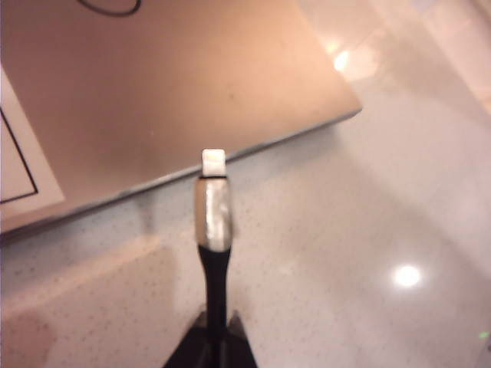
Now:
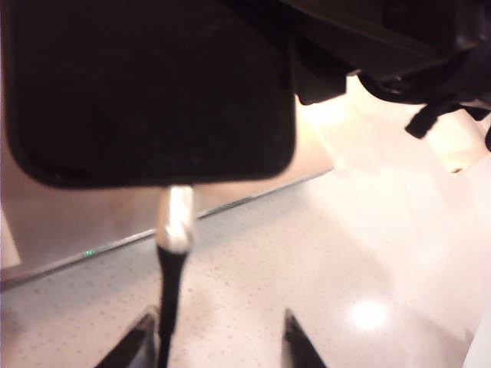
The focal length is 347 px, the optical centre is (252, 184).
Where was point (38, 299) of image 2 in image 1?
[85, 237]
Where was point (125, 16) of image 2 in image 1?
out of view
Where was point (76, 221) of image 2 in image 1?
[111, 163]
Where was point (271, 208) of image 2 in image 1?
[298, 152]
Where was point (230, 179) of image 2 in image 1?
moved
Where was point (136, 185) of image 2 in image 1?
moved
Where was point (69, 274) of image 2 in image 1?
[111, 215]
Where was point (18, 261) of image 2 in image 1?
[63, 199]
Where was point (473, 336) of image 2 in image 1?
out of view
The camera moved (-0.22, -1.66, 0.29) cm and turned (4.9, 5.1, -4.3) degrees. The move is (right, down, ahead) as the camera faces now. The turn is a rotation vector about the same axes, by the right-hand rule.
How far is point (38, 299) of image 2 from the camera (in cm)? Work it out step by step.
Match in image 1: (85, 237)
Lens distortion: small
Without the rotation = (85, 237) rotated by (-4.9, -5.1, 4.3) degrees = (37, 256)
Shift in y = 256 − 299 = -43 px
Pixels from centre = 256 − 184 = 72 px
Depth = (focal length × move down − pixels from centre × move ahead) ÷ shift = (347 × (-1.66) − 72 × 0.29) ÷ (-43) = (-576.02 − 20.88) ÷ (-43) = -596.9 ÷ (-43) = 13.9 cm
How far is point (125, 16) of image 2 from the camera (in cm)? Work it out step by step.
Match in image 1: out of view, so can't triangulate
Estimated depth ≈ 8.9 cm
